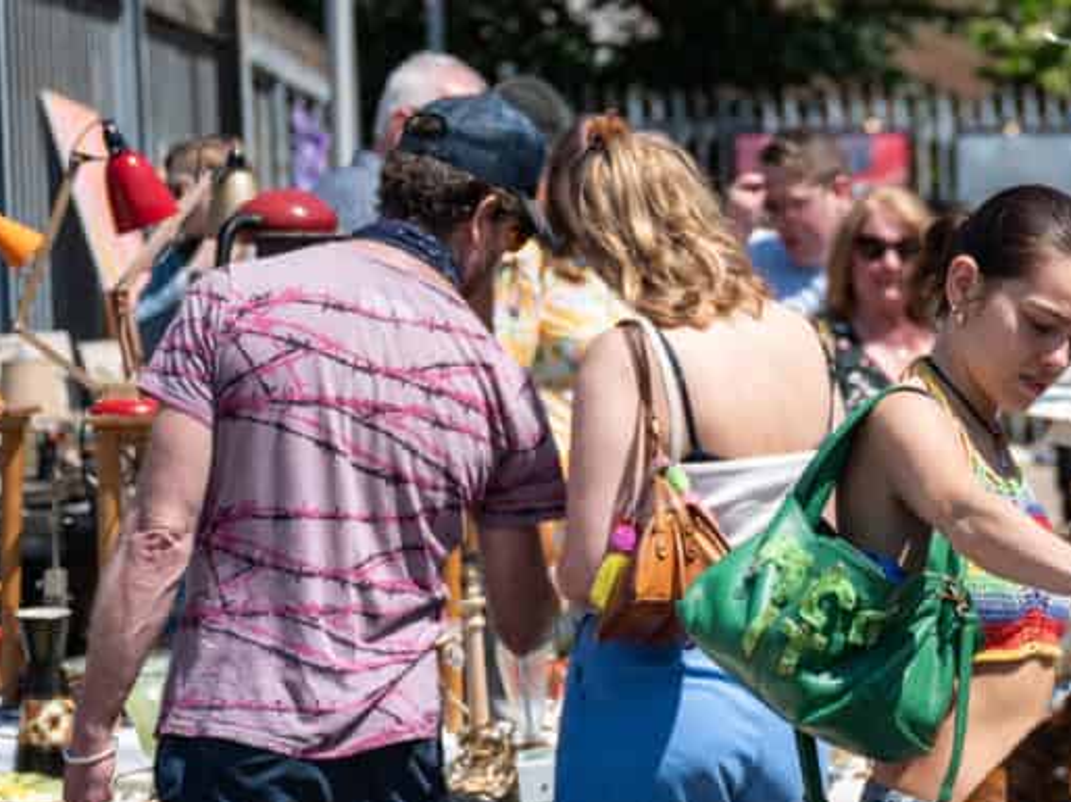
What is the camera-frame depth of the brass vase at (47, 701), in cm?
934.4
